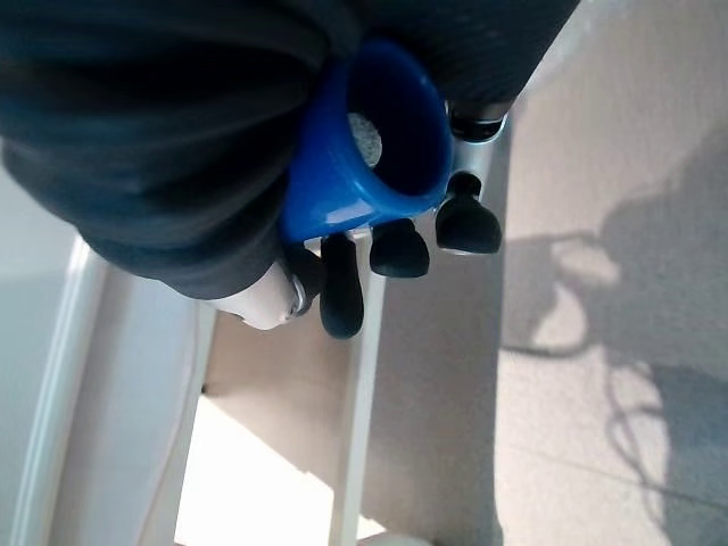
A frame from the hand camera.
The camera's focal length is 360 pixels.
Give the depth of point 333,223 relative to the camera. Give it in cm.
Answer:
Looking through the camera, point 333,223 is about 9.4 centimeters away.
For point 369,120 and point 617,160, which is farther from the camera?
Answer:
Seen from the camera, of point 369,120 and point 617,160 the further one is point 617,160.
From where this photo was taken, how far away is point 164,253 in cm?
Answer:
From the lens, point 164,253 is about 7.3 centimeters away.
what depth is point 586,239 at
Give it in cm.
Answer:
The distance from the camera to point 586,239 is 51.9 centimeters.
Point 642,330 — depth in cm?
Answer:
The camera is separated from point 642,330 by 45.1 centimeters.
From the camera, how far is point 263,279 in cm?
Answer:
In this image, the depth of point 263,279 is roughly 10.6 centimeters.
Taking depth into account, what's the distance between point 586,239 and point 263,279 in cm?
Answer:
Point 586,239 and point 263,279 sit about 55.7 centimeters from each other.
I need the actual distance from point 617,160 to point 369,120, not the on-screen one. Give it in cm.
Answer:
Measured point to point, point 617,160 and point 369,120 are 56.6 centimeters apart.
